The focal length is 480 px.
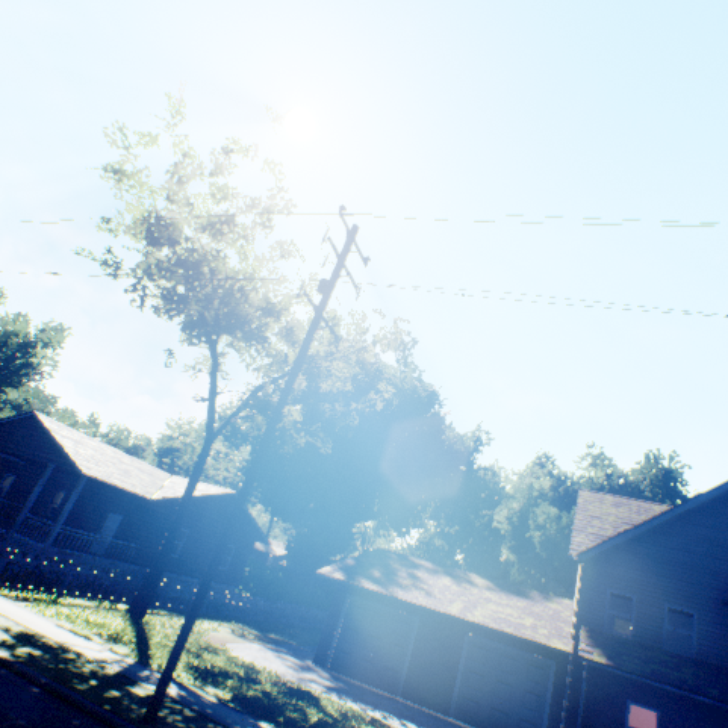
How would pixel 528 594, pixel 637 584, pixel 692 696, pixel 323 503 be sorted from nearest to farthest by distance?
1. pixel 692 696
2. pixel 637 584
3. pixel 528 594
4. pixel 323 503

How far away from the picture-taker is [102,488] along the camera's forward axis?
29.6 meters

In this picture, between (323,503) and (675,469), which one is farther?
(675,469)

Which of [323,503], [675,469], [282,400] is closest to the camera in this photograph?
[282,400]

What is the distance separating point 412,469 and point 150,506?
30.6 m

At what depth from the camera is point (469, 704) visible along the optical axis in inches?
693

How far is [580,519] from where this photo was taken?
21468 mm

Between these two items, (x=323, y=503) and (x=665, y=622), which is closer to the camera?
(x=665, y=622)

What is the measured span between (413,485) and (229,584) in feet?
79.6

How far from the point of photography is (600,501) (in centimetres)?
2327

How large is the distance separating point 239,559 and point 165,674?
2674 centimetres

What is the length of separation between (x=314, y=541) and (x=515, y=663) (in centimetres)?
3374

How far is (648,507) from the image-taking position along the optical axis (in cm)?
2265

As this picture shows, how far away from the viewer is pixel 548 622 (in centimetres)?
1875

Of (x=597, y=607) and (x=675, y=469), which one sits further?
(x=675, y=469)

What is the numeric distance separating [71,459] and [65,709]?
1719 centimetres

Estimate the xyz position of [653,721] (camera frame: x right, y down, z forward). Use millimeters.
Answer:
(14573, 18078, 22428)

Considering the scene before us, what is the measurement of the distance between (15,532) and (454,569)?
21.2 m

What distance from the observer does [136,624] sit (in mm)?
17194

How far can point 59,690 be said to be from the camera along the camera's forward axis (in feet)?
30.0

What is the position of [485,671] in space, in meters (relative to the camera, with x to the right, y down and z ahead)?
(4.77, 12.08, 17.97)

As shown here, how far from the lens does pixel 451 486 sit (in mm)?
53114

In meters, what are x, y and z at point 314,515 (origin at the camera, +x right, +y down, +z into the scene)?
(-4.98, 16.06, 50.09)
